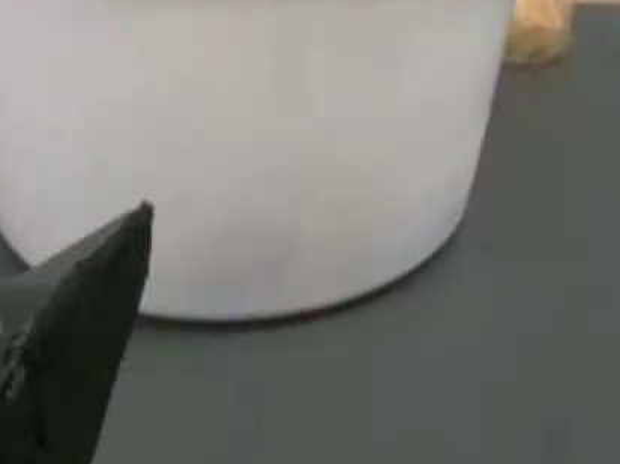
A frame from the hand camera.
Relative to the camera, the spot at 218,204 sits at a depth of 22.0 centimeters.
Looking at the spot at 75,338 and the spot at 358,90, the camera sits closer to the spot at 75,338.
Relative to the camera, the spot at 233,201 sits at a depth of 22.0 centimeters.
Looking through the camera, the spot at 113,195 is about 22.1 centimeters away.
The spot at 221,379 appears at a camera distance of 22.0 centimeters.
As the crow flies, the spot at 221,379 to the spot at 218,204 is 3.9 centimeters.
